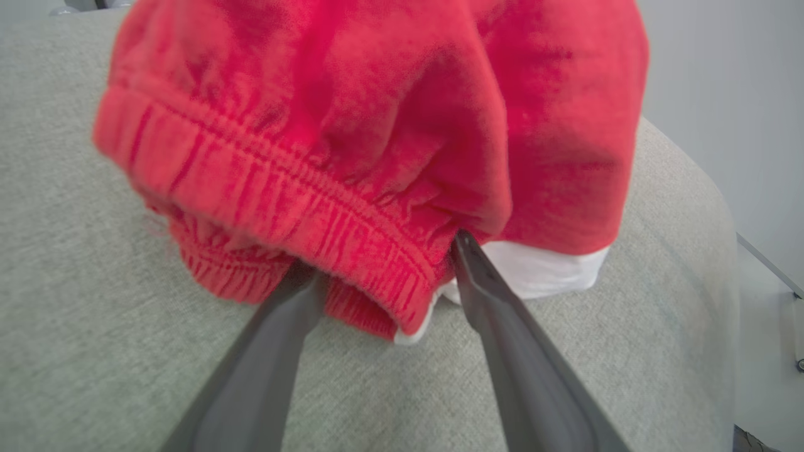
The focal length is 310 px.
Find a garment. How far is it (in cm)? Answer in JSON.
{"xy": [330, 130], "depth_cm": 6.4}
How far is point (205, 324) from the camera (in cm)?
9.6
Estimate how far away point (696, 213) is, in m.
0.27
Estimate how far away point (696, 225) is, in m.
0.26
